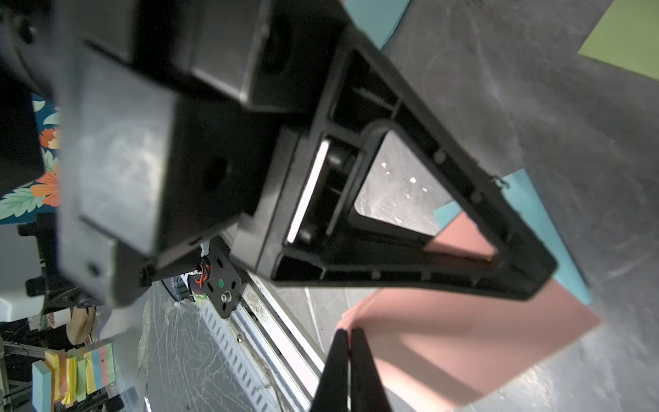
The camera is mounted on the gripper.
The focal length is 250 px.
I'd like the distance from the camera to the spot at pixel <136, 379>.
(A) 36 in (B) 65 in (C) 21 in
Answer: C
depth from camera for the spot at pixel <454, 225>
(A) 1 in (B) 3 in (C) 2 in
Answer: B
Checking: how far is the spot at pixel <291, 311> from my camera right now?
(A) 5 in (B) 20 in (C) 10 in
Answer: C
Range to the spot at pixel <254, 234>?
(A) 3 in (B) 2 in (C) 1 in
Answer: A
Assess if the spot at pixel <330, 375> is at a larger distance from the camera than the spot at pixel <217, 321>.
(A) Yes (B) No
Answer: B
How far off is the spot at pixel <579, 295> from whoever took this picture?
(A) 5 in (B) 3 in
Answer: A
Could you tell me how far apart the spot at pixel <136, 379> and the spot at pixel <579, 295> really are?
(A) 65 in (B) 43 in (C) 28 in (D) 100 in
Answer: C
